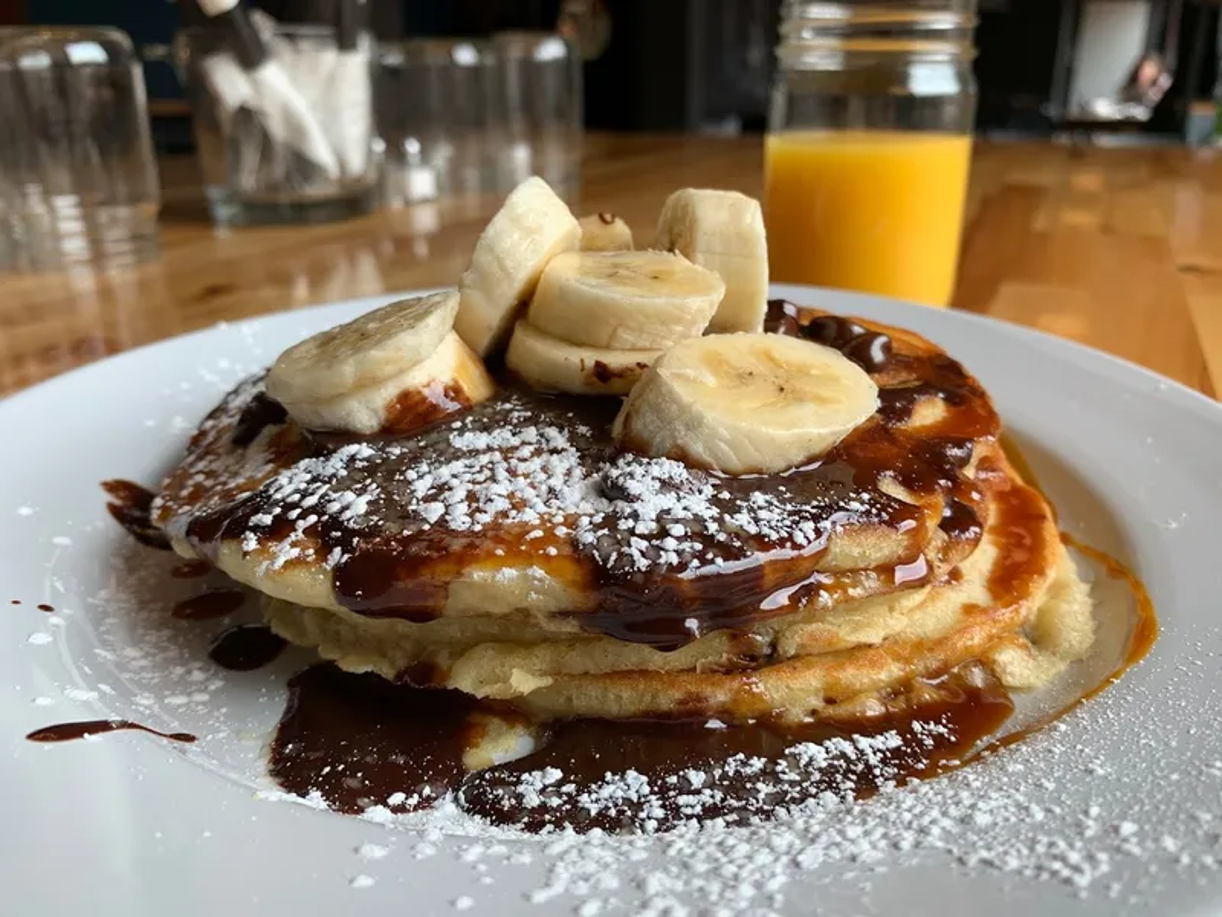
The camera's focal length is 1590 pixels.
> What distance is the spot at pixel (495,673) from the camera at? Roughly is fine.
~25 cm
> am i right that the glass tumbler at (283,126) is further from camera than the pancake at (642,549)
Write 1 for yes and 0 for no.
1
> Where along the depth axis is the spot at pixel (772,682), counting from the camera? Roughly is fine.
~26 cm
> Estimate the distance between the camera and the spot at pixel (93,469). Roughly is fine.
~31 cm
> The spot at pixel (495,673) and the pancake at (642,549): distance? Roughly is fine.
~3 cm
